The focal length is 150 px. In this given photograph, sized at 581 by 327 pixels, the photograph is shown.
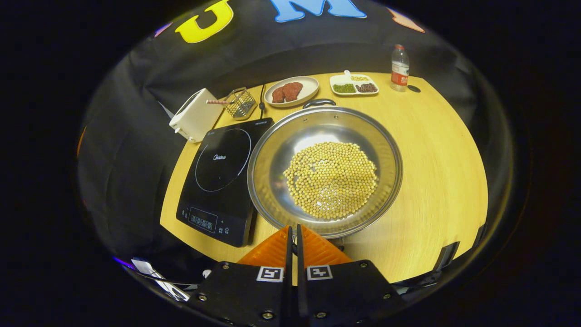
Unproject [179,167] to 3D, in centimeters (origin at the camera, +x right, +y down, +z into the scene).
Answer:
(-48.1, 0.1, 49.0)

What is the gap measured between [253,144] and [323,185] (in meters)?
0.185

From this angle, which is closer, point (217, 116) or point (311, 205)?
point (311, 205)

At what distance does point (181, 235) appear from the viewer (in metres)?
0.323

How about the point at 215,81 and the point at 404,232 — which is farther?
the point at 215,81

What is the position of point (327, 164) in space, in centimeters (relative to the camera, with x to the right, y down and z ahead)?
(7.0, -0.5, 27.4)

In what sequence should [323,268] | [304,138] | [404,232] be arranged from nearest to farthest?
1. [323,268]
2. [404,232]
3. [304,138]

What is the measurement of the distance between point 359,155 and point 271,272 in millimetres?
261

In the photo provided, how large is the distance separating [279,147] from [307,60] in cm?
47.7

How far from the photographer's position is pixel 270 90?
49.1 centimetres

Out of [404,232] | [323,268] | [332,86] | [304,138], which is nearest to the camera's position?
[323,268]

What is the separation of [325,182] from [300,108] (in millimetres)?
287

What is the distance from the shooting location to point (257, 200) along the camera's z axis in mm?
235

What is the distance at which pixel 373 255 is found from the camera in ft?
0.589

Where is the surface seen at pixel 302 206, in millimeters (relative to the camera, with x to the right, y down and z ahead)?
(19, 80, 250)

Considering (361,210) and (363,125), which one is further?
(363,125)

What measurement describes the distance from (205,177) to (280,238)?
0.978ft

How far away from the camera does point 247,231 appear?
9.31 inches

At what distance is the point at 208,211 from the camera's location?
0.273 metres

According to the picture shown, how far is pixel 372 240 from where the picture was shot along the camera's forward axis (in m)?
0.195

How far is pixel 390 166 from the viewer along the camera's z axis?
0.203 metres

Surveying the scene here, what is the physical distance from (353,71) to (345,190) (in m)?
0.578

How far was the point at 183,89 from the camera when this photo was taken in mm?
509
